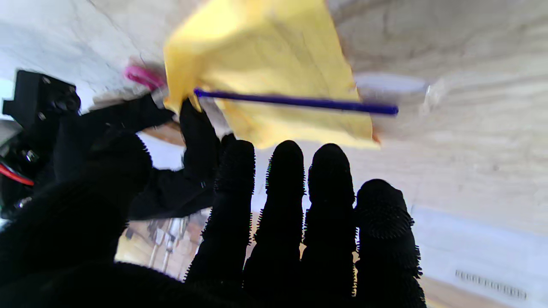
What's the distance from my viewpoint to the spot at [278, 113], in cm? A rough figure will do. Just the number.
20
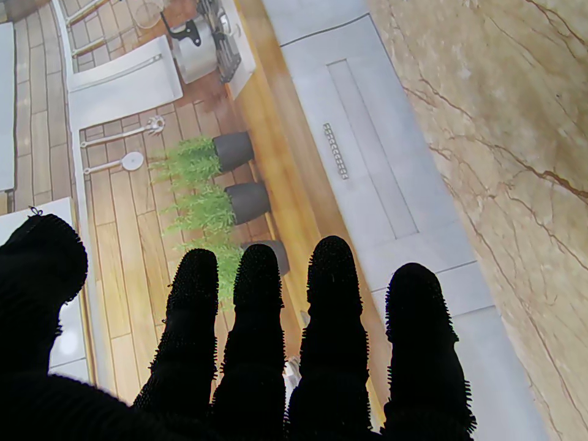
What's the distance from my viewpoint to the spot at [544, 378], in cm? A rough figure will do. Just the number.
32
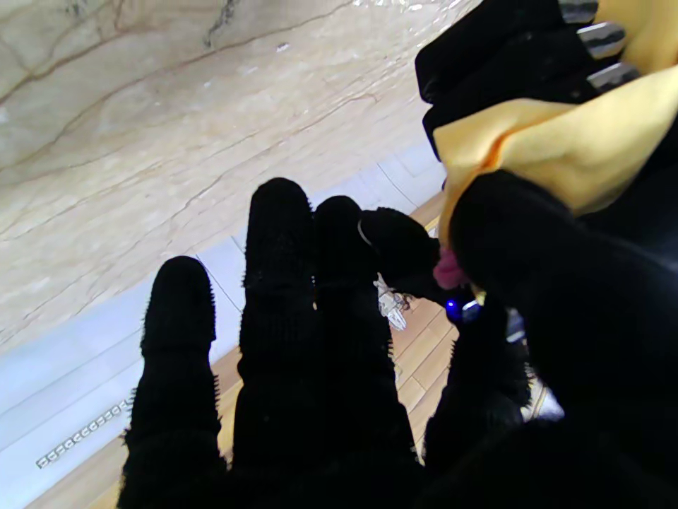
What's the distance from my viewpoint to the spot at [63, 59], in cm? A rough figure will do. Just the number.
13
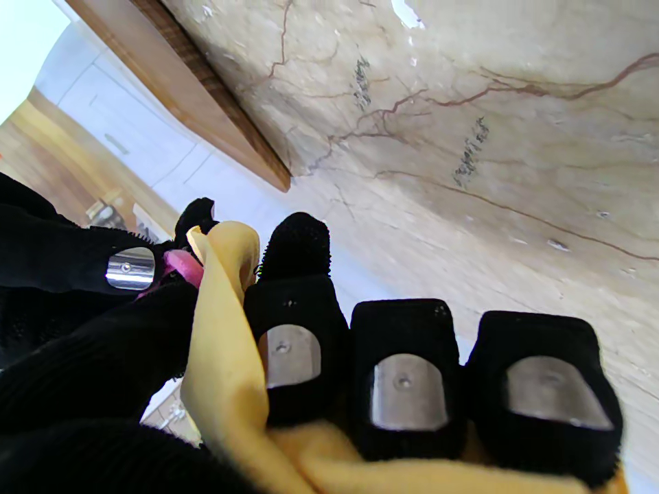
What's the distance from my viewpoint to the spot at [79, 368], in cm? A rough figure will do. Just the number.
6
